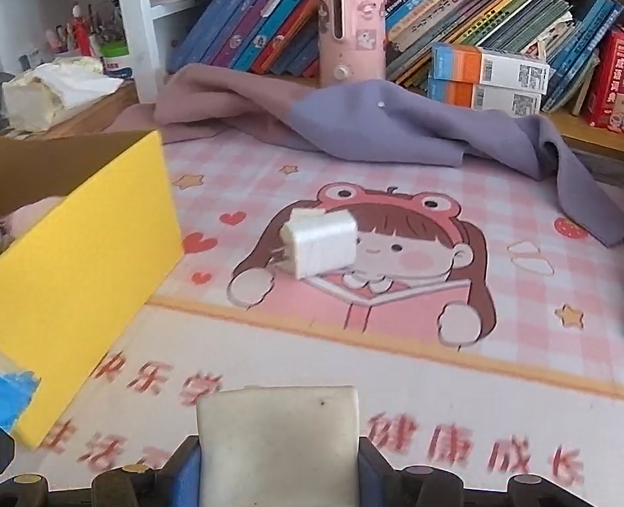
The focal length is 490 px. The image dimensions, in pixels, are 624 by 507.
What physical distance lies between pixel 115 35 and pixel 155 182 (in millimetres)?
675

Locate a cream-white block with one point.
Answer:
[279,458]

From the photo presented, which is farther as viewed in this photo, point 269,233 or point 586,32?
point 586,32

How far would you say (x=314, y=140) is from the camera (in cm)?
55.0

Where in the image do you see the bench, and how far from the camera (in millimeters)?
(523,392), 297 millimeters

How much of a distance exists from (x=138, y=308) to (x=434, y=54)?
17.87 inches

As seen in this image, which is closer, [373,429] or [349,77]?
[373,429]

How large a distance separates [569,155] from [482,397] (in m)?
0.322

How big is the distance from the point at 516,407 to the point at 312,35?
0.567 metres

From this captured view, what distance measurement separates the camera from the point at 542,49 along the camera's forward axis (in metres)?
0.571

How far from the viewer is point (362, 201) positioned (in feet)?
1.608

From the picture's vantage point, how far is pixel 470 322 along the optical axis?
0.352 meters

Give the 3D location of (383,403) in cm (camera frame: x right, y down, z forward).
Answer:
(4.5, 9.1, 29.4)

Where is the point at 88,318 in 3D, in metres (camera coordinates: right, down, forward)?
(-0.150, 0.041, 0.307)

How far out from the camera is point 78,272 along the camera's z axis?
0.958ft

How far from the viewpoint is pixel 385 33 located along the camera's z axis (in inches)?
24.95

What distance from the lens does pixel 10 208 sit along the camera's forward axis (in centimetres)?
45.0

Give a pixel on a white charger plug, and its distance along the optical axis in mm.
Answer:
[318,243], 373 mm

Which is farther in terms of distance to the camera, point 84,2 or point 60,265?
point 84,2

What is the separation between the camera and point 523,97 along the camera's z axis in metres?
0.567
